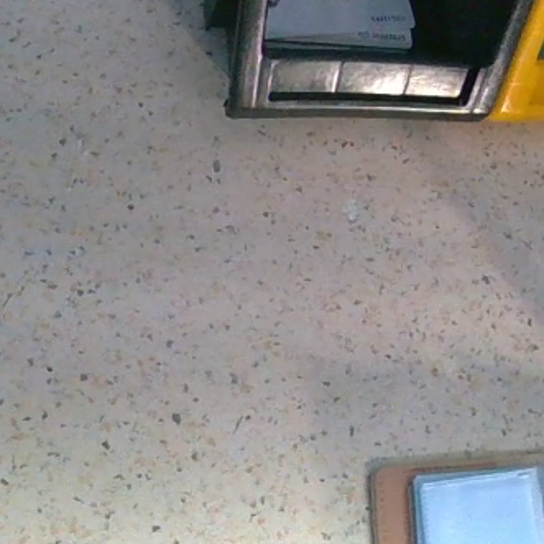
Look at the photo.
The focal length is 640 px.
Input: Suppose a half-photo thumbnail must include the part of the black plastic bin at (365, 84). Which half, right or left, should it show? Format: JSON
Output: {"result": "right"}
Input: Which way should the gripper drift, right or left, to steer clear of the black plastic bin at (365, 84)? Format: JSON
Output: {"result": "left"}
